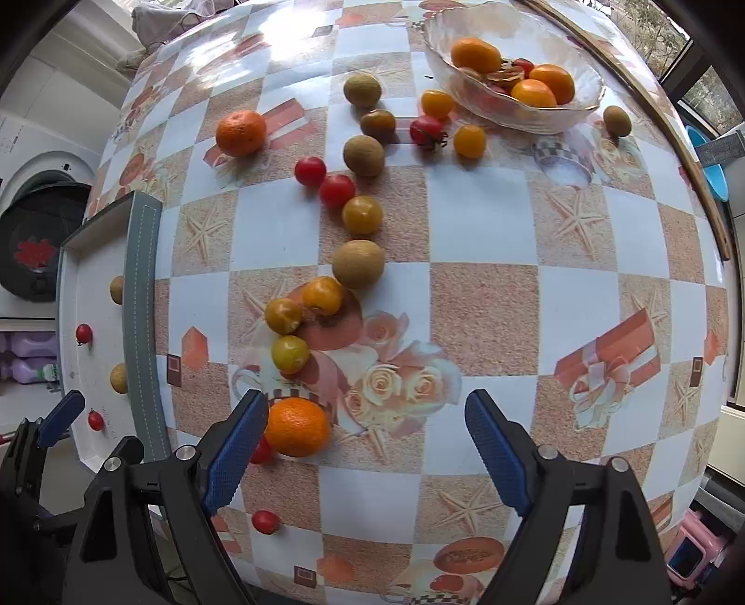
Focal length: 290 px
To fit around the tan fruit at pixel (358, 263), the fingers should spread 27 millimetres.
The straight-line distance between the orange at pixel (298, 429) and the tan fruit at pixel (358, 263) is 91 millimetres.
